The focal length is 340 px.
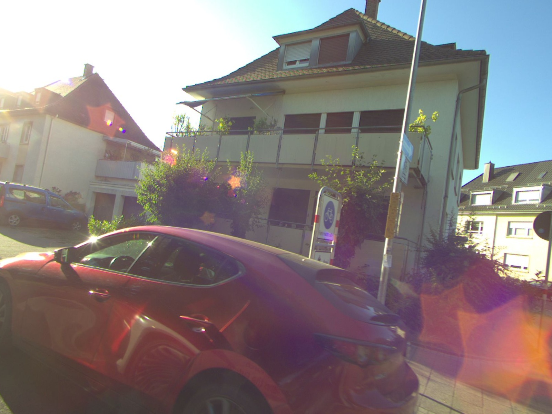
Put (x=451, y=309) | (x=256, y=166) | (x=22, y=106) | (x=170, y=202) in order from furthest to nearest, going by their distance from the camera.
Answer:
(x=22, y=106), (x=256, y=166), (x=170, y=202), (x=451, y=309)

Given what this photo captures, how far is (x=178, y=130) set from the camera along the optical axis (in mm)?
13590

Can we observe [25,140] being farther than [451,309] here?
Yes

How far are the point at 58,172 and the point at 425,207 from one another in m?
24.3

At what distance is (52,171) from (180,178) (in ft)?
61.2

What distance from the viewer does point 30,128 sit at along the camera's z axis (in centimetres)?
2407

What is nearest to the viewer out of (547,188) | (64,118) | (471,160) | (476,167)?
(471,160)

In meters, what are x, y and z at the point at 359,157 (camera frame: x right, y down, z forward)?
(2.24, -1.27, 9.27)

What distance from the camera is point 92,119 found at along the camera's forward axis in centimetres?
2609

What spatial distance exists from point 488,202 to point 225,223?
122 ft

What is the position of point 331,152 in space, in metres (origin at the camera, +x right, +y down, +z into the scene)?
(1.56, -1.48, 9.68)

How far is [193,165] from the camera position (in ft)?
33.3

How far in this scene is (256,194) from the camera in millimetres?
10086

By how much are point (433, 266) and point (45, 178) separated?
82.3ft

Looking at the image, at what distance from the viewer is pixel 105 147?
26780 millimetres

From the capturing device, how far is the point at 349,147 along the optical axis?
9458 millimetres

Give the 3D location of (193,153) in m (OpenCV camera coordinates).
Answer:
(-2.99, -1.86, 12.28)

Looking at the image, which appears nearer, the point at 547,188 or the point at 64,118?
the point at 64,118

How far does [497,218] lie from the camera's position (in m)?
36.5

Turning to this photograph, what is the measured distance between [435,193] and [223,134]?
7.06 meters

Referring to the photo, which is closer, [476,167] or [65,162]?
[476,167]

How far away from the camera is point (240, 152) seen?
36.9 ft

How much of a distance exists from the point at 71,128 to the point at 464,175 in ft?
85.8
